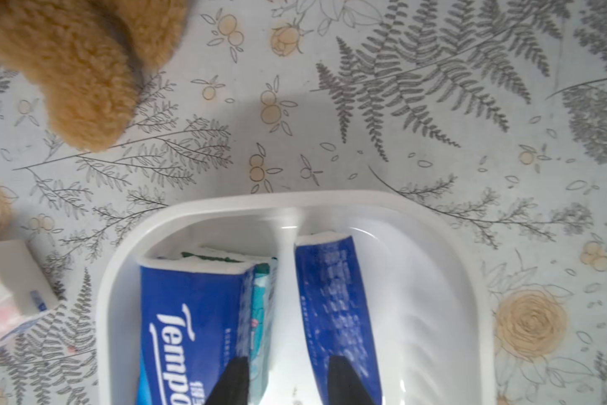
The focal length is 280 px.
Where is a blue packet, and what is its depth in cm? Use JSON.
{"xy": [337, 325], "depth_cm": 12.8}
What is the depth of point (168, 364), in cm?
12.1
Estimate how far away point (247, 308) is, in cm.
13.2
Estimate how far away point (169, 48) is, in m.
0.175
